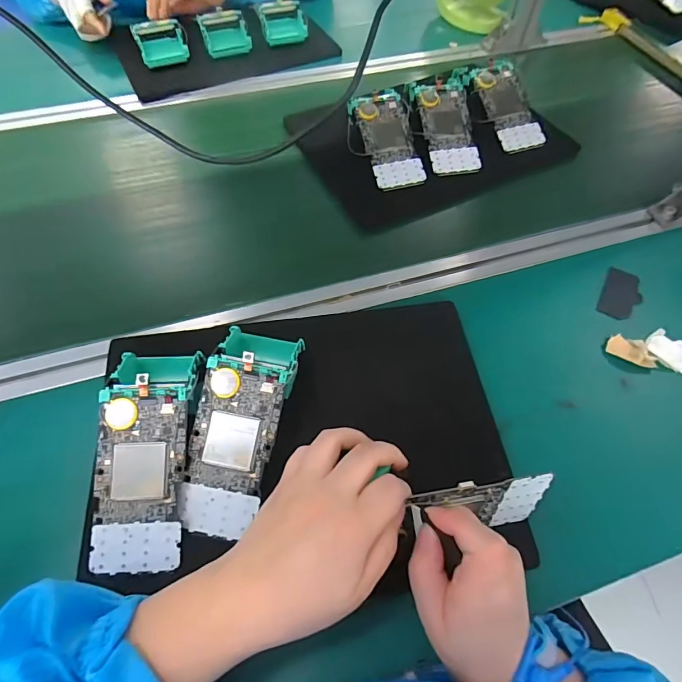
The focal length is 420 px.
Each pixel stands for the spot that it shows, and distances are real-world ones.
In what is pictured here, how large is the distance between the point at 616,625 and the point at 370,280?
3.553ft

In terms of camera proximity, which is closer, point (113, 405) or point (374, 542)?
point (374, 542)

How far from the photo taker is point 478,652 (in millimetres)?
238

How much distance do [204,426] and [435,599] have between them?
0.208 meters

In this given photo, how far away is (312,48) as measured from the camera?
0.707 m

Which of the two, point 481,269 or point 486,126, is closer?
point 481,269

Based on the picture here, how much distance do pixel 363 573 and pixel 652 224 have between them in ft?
1.750

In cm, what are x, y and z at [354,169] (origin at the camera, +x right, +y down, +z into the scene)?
(1.8, -22.5, 55.0)

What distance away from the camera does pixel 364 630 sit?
31.6 cm

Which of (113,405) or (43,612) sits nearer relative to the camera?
(43,612)

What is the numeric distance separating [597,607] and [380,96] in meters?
1.212

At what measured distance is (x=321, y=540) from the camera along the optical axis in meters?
0.239

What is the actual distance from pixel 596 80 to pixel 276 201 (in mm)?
674

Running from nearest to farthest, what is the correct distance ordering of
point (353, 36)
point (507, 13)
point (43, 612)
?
point (43, 612) → point (507, 13) → point (353, 36)

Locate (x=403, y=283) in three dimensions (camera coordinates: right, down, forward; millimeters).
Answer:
(71, -66, 476)

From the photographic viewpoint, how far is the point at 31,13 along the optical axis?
73.5cm

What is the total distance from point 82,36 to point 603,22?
0.893 metres

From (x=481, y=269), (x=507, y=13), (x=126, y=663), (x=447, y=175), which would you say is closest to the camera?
(x=126, y=663)

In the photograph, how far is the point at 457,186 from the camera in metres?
0.553

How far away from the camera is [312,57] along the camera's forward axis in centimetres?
71.2

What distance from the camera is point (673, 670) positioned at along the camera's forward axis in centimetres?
93.7

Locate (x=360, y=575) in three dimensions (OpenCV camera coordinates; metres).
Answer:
(0.011, 0.135, 0.241)

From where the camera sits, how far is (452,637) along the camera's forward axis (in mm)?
247
